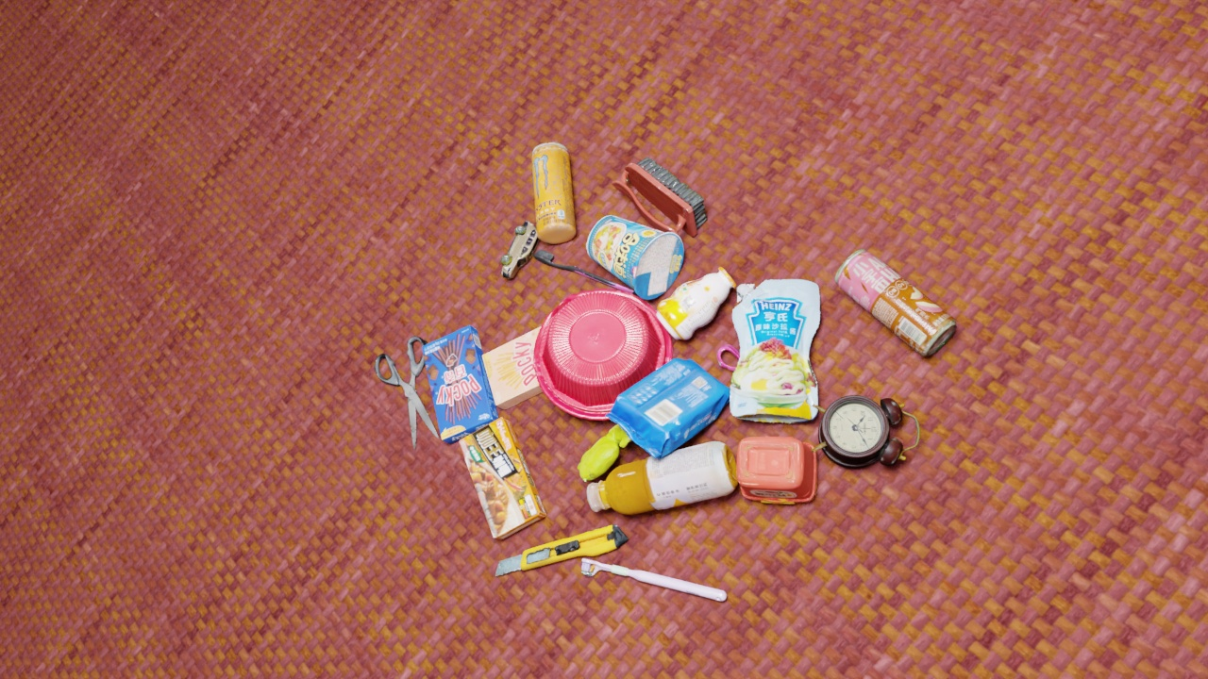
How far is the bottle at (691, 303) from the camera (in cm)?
114.6
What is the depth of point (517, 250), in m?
1.271
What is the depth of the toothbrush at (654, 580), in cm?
107.4
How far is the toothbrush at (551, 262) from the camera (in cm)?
125.3
